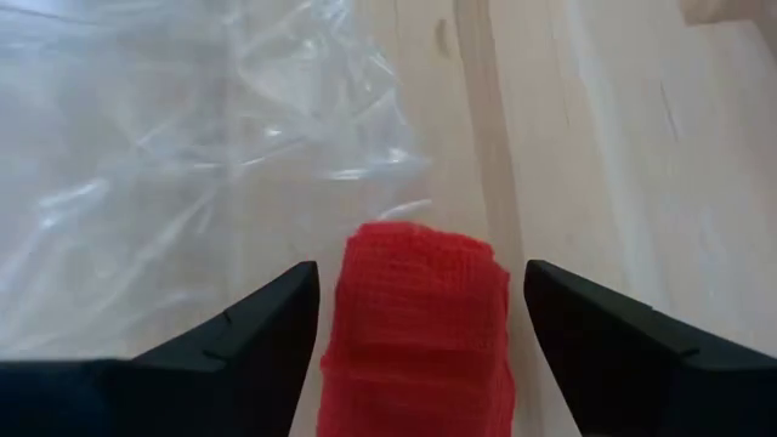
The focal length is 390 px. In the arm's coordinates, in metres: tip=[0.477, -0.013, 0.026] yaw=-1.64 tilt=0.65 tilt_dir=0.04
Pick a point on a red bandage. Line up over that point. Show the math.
Red bandage: at (417, 369)
Going straight down, the gripper lands at: (425, 282)
Offset right in the picture ≈ -0.003 m
Offset up in the picture ≈ -0.022 m
Picture right, in the arm's axes = (cos(yaw), sin(yaw)) = (cos(-1.64), sin(-1.64)) = (-0.069, -0.998)
Picture up, in the arm's axes = (-sin(yaw), cos(yaw)) = (0.998, -0.069)
Move = offset right × picture right + offset up × picture up = -0.003 × (-0.069, -0.998) + (-0.022) × (0.998, -0.069) = (-0.022, 0.005) m
Target = tip + move = (0.477, -0.013) + (-0.022, 0.005) = (0.455, -0.008) m
Distance to move = √((-0.022)² + 0.005²) = 0.023 m
Already lined up (within 0.02 m)? 0.023 ≥ 0.02, so no
